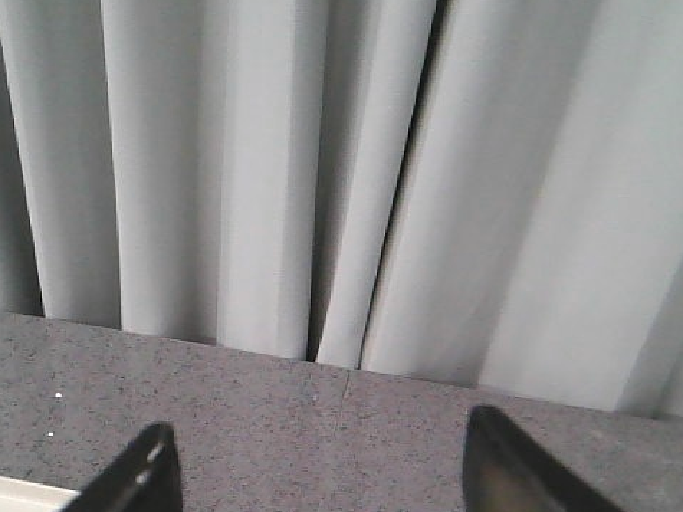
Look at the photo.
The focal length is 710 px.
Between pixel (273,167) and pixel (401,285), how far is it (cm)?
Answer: 15.1 centimetres
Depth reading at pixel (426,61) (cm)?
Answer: 56.0 centimetres
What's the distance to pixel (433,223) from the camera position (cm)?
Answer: 58.5 centimetres
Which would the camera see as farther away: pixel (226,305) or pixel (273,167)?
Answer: pixel (226,305)
